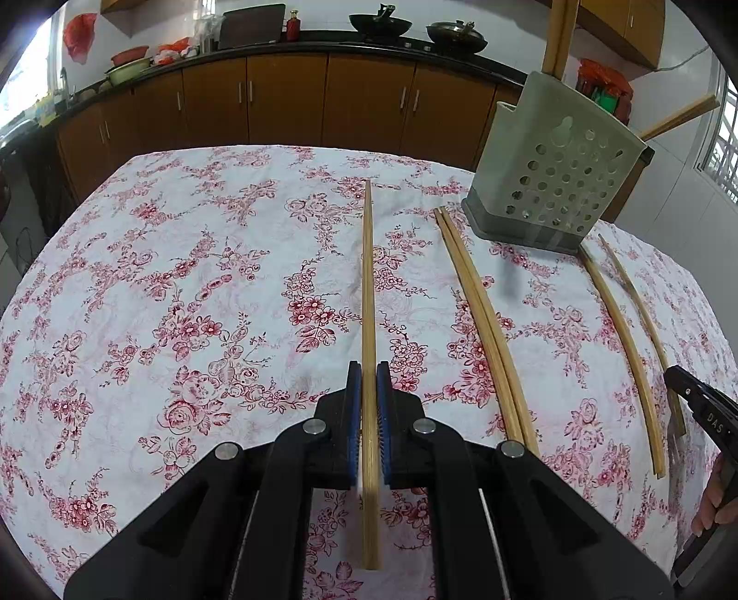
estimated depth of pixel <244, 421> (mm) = 107
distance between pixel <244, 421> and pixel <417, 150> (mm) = 1376
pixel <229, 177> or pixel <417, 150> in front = pixel <229, 177>
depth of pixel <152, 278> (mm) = 145
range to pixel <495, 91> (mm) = 926
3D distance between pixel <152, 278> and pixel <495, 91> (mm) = 1400
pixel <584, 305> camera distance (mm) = 184
